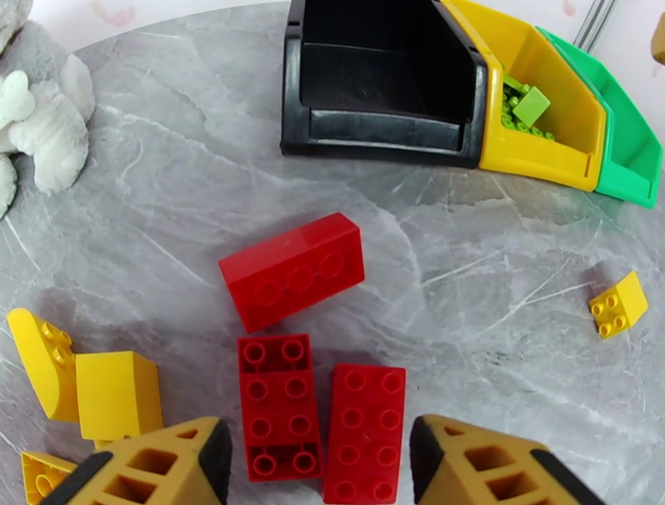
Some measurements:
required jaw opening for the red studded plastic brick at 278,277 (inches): 1.4
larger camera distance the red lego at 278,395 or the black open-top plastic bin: black open-top plastic bin
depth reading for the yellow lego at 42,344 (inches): 4.7
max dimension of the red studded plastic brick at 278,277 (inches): 2.4
